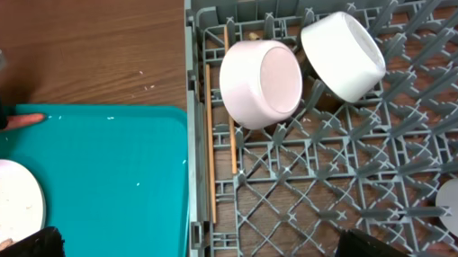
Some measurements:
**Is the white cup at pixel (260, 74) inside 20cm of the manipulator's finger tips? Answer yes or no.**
No

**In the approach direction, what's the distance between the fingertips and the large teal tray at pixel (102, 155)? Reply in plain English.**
In the pointing direction, the distance still to close between the jaws and the large teal tray at pixel (102, 155) is 34.6cm.

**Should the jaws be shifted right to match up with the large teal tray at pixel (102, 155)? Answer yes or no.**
No

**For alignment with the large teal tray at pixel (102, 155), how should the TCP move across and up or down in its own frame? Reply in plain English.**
The sideways and vertical offset from the gripper's axis to the large teal tray at pixel (102, 155) is 16.2cm to the left and 15.2cm down.

